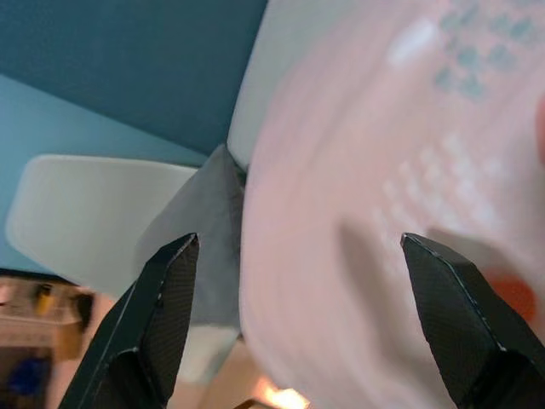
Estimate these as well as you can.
> Does the camera see point column 156, row 313 at a greater distance than the pink pillow located at column 382, row 170? Return a boolean.
False
> Quick one: depth of the grey pillow located at column 204, row 231?
Approximately 525 millimeters.
> What distance is point column 431, row 311 from the camera at?
That's 93 millimeters.
> distance from the pink pillow located at column 382, row 170 to the grey pillow located at column 204, row 231?
Somewhere around 404 millimeters.
